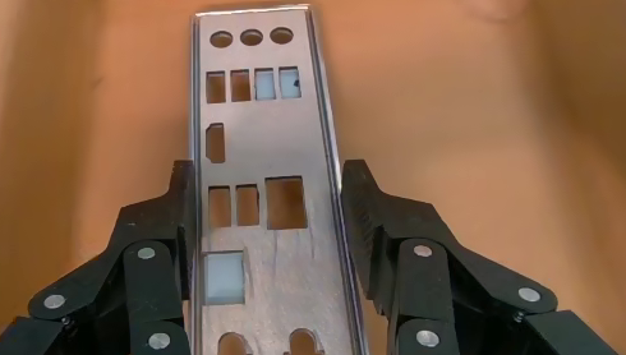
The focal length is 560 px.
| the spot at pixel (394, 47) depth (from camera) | 230 mm |
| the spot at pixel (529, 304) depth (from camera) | 110 mm |
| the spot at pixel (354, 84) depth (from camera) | 223 mm |
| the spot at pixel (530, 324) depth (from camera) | 104 mm |
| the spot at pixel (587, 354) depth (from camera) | 98 mm |
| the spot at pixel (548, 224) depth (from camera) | 205 mm |
